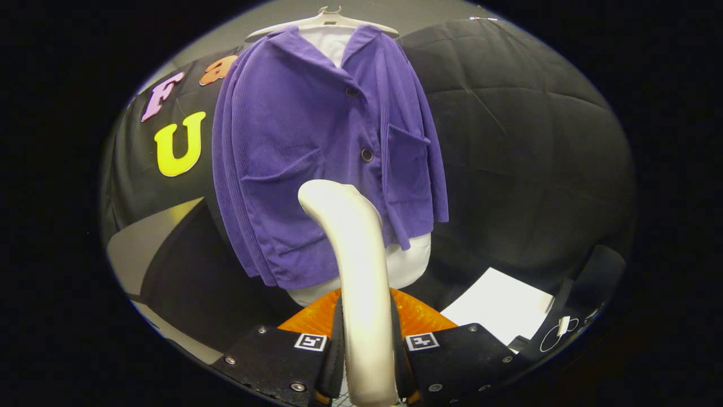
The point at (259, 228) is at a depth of 258 mm.
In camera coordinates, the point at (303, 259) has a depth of 292 mm.
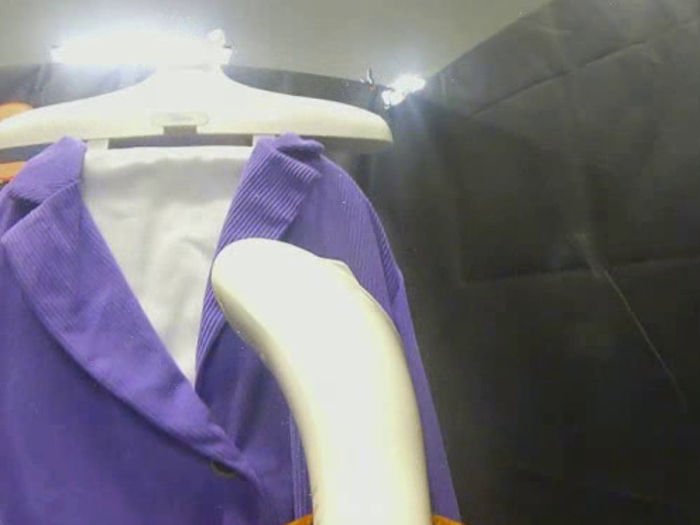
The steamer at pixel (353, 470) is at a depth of 104 mm.
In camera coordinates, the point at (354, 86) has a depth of 1311 mm.
